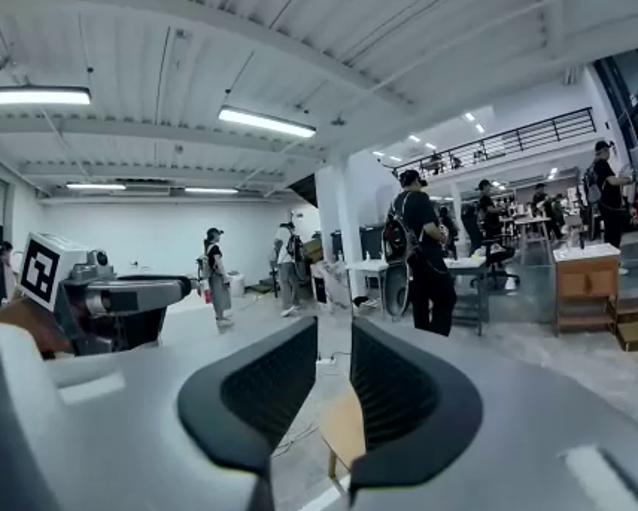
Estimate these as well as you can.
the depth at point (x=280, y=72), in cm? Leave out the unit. 177.4
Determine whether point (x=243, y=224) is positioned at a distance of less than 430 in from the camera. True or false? true
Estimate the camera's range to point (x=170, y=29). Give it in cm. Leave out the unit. 101.8
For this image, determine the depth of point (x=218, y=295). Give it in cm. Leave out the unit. 348.9
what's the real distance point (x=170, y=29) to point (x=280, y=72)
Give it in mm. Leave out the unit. 1103
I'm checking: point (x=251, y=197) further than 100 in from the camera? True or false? true
